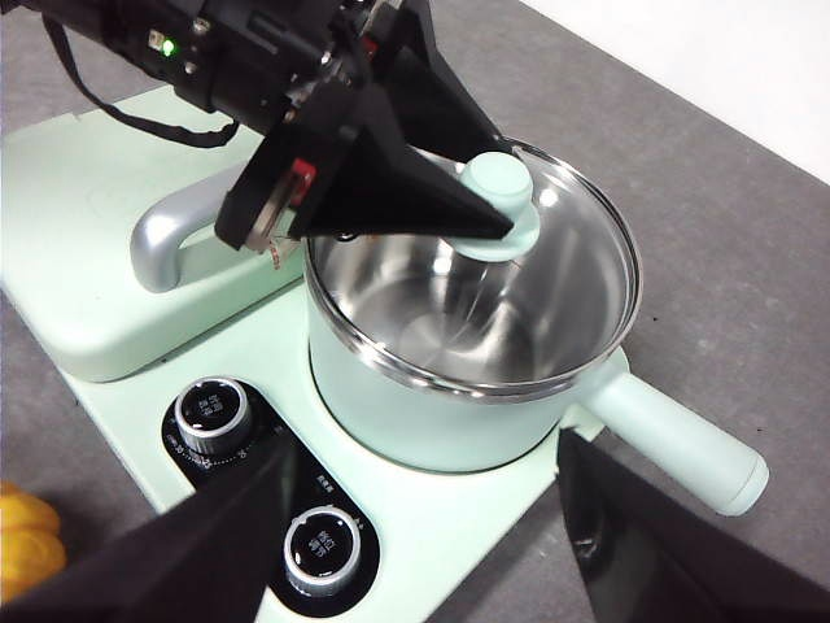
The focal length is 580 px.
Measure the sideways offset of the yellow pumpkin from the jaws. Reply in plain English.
For the yellow pumpkin: 18 cm to the left.
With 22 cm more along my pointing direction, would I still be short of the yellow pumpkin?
no
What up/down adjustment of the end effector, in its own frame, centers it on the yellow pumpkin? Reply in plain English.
Roughly 13 cm down.
